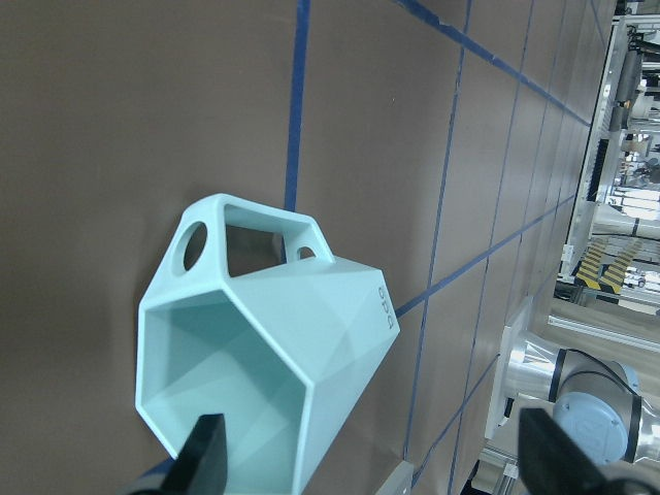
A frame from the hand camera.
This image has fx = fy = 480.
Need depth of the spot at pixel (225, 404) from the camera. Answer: 21.2 cm
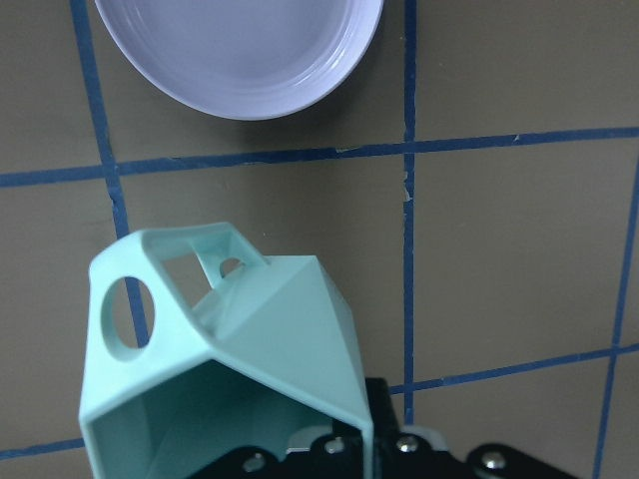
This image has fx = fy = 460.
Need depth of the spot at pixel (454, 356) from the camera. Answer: 47.0 cm
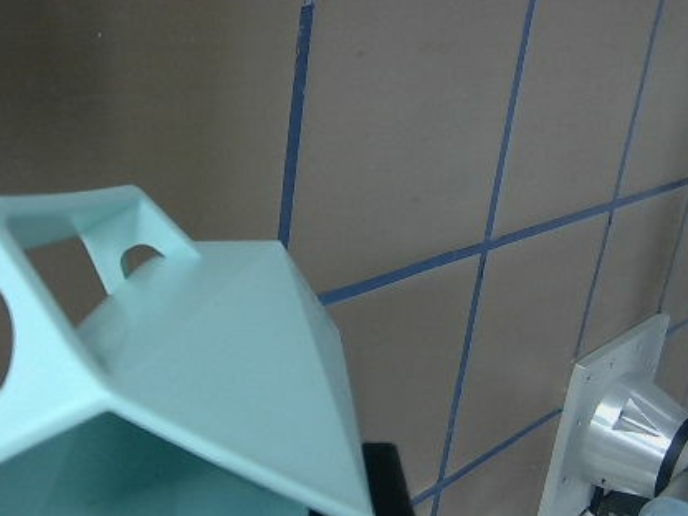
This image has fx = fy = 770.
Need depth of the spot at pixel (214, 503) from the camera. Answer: 19.5 cm
